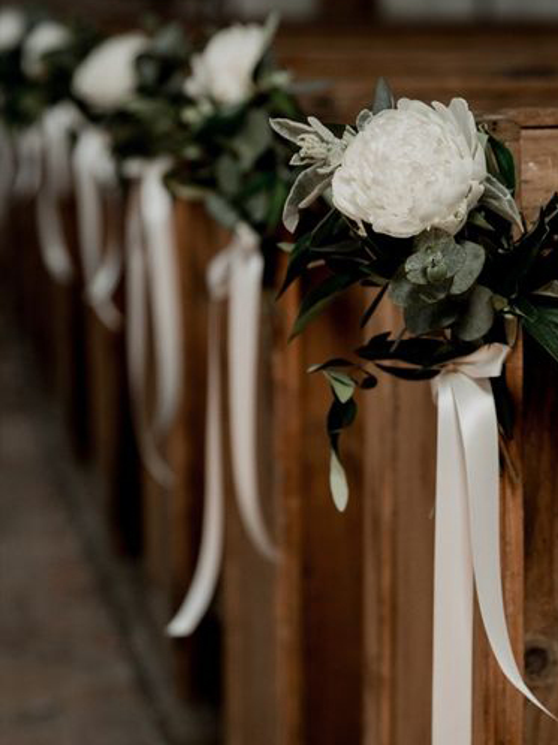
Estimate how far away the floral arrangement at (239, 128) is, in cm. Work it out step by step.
Edge pixels: (268, 18), (236, 222)
Actual size ~ 31.0 cm
Size in the image = sqrt((268 - 236)**2 + (222 - 18)**2) = 206 px
Focal length ~ 1700 px
Distance = focal length * actual size / size in the image = 1700 * 31.0 / 206 = 255.8 cm
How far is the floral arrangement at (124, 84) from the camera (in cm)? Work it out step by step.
Edge pixels: (131, 32), (131, 159)
Actual size ~ 23.0 cm
Size in the image = 159 - 32 = 127 px
Distance = focal length * actual size / size in the image = 1700 * 23.0 / 127 = 307.9 cm
